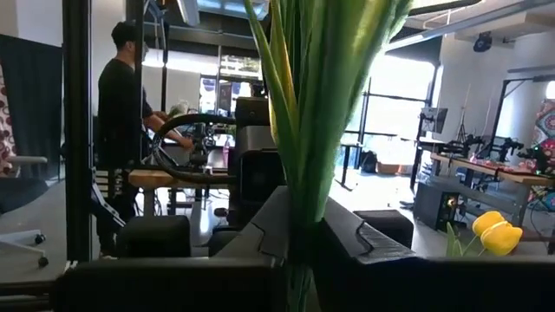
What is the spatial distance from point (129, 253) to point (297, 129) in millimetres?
126

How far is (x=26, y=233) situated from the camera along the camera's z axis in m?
2.320

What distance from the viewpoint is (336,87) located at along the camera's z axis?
78 millimetres

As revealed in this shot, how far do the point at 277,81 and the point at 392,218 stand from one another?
0.458 feet

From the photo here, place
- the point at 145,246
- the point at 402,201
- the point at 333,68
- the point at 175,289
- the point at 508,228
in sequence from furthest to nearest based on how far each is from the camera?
the point at 402,201
the point at 508,228
the point at 145,246
the point at 333,68
the point at 175,289

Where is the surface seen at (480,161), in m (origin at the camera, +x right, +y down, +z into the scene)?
(2.447, 0.101, 3.339)

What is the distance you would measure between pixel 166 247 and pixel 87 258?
0.549 m

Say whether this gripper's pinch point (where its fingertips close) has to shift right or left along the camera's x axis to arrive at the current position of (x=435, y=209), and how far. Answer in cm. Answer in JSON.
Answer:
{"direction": "right", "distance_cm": 193.6}

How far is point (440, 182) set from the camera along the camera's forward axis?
11.872ft

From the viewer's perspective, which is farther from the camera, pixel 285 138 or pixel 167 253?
pixel 167 253

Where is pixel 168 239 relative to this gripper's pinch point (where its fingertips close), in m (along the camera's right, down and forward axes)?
(-0.072, 0.031, 0.052)

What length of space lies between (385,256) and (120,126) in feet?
6.465

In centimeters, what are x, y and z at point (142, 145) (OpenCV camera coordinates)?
(-85.0, -5.1, 179.3)

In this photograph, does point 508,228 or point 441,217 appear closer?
point 508,228

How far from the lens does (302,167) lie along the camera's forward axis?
3.31 inches

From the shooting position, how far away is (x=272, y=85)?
8.8 centimetres

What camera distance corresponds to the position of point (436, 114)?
13.120ft

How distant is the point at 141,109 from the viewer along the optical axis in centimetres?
178.2

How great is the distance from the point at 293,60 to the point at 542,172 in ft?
12.756

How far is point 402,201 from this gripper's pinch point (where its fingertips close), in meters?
4.501

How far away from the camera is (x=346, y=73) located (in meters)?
0.078

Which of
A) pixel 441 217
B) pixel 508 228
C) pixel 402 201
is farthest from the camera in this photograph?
pixel 402 201

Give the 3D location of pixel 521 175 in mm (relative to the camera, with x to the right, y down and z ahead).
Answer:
(2449, 223, 2782)

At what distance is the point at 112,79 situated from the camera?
1748mm

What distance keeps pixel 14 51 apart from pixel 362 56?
419.1 cm

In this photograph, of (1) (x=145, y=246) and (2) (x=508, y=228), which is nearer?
(1) (x=145, y=246)

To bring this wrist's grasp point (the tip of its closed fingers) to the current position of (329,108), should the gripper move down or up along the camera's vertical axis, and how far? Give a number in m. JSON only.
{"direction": "up", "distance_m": 0.031}
